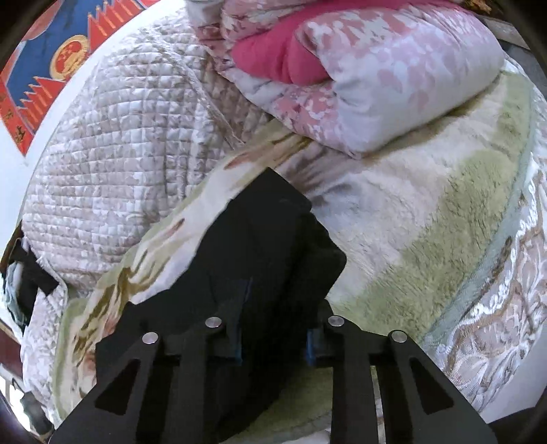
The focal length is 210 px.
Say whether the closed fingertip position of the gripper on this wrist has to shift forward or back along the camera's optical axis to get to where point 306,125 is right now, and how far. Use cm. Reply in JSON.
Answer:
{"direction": "forward", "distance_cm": 13.5}

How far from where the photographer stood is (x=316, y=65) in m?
0.196

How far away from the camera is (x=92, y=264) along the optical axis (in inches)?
18.34

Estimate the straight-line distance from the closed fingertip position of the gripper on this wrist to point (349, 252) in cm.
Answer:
5.7

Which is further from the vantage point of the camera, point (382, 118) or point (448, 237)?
point (382, 118)

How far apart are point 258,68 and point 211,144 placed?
8.81 inches

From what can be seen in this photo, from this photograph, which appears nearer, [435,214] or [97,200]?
[435,214]

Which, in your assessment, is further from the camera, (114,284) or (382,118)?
(114,284)

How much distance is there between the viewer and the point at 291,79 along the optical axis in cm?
26.8

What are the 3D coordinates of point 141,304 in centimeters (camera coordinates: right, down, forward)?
(-19.6, 11.4, 25.6)

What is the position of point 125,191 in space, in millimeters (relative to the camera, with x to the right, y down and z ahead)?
(-373, -95, 435)

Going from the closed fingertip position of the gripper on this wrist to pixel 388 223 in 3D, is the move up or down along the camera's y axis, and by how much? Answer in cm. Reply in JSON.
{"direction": "up", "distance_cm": 4.0}

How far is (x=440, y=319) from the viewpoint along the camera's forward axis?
80 mm

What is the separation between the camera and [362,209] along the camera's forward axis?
0.502 feet

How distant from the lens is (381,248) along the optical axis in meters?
0.126

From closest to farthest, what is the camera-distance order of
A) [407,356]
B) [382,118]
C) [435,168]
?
[407,356] < [435,168] < [382,118]

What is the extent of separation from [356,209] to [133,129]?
1.617 ft

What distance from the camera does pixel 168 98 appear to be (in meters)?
0.374

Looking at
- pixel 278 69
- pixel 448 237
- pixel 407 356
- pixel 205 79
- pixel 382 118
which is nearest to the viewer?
pixel 407 356

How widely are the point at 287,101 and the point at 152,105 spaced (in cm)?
31.0

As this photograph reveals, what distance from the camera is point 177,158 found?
44.8cm

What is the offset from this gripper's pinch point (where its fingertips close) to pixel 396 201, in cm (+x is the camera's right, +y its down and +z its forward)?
(9.1, -5.7, 0.6)

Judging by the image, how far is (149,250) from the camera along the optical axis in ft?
1.157

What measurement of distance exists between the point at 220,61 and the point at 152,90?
0.170 m

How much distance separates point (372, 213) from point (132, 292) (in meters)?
0.438

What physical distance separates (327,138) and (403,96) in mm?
122

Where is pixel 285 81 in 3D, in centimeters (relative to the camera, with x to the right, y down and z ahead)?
(2.3, -24.5, 28.7)
